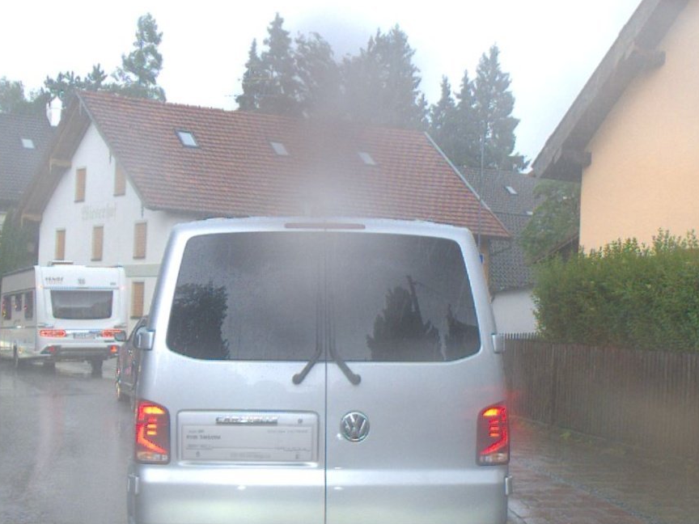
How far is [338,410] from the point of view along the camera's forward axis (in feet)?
19.2

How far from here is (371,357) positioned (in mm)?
5887

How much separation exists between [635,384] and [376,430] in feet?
29.1

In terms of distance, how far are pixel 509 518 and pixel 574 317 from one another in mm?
10606

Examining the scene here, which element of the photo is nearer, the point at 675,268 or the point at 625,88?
the point at 675,268

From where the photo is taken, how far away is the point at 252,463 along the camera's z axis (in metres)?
5.80

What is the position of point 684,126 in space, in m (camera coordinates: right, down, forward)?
(5.16, -1.98, 20.40)

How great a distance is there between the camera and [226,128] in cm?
5181

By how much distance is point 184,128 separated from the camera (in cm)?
5055

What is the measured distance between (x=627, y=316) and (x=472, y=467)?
9384 mm

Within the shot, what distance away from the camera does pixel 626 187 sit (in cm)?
2155

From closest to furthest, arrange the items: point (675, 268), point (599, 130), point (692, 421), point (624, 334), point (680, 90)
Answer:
point (692, 421) < point (675, 268) < point (624, 334) < point (680, 90) < point (599, 130)

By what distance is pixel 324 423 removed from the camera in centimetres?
587

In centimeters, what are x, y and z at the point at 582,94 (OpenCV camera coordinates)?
(379, -260, 2154)

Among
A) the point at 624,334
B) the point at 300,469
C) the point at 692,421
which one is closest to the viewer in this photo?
the point at 300,469

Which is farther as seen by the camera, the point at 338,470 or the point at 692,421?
the point at 692,421

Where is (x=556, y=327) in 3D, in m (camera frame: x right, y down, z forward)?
(2.65, 0.80, 16.83)

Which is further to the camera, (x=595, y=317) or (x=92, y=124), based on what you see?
(x=92, y=124)

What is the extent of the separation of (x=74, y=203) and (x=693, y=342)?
138 feet

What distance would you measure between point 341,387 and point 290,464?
405mm

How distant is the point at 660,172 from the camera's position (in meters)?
20.7

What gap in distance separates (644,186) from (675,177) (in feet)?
2.40

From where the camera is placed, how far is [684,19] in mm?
20564
